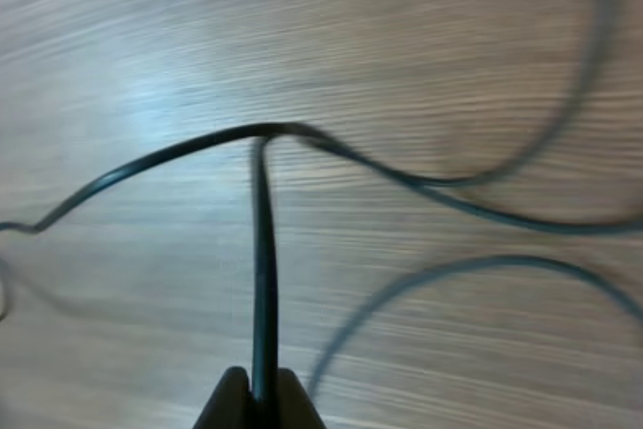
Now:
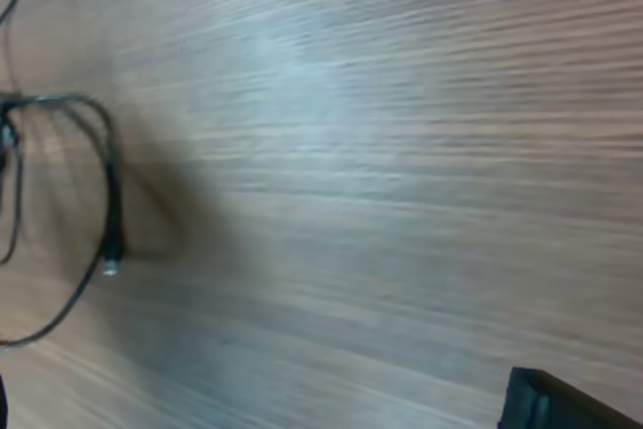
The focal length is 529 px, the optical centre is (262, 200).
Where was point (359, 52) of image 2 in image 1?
[122, 135]
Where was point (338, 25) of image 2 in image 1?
[110, 118]
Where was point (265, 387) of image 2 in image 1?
[78, 364]
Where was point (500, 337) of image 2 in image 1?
[202, 300]
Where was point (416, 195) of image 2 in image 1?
[156, 220]
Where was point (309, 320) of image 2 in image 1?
[102, 310]
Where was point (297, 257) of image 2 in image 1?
[94, 267]
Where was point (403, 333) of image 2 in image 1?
[155, 308]
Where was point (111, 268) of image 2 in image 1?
out of view
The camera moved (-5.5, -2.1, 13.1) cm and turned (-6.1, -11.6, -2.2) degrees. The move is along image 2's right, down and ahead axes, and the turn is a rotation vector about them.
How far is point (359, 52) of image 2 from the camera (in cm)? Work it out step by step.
Same point in image 1: (122, 135)
Lens distortion: small
Without the rotation = (122, 135) rotated by (6.1, 11.6, 2.2) degrees = (234, 76)
Parallax in x = 234 - 359 = -125 px
Pixels from centre = 234 - 262 = -28 px
Depth = (focal length · move right - pixels from centre · move ahead) / parallax = (529 · (-5.5) - (-28) · 13.1) / (-125) = (-2909.5 - (-366.8)) / (-125) = -2542.7 / (-125) = 20.3 cm
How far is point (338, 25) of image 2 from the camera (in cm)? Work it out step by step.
Same point in image 1: (110, 118)
Lens distortion: small
Without the rotation = (110, 118) rotated by (6.1, 11.6, 2.2) degrees = (223, 59)
Parallax in x = 223 - 338 = -115 px
Pixels from centre = 223 - 262 = -39 px
Depth = (focal length · move right - pixels from centre · move ahead) / parallax = (529 · (-5.5) - (-39) · 13.1) / (-115) = (-2909.5 - (-510.9)) / (-115) = -2398.6 / (-115) = 20.9 cm
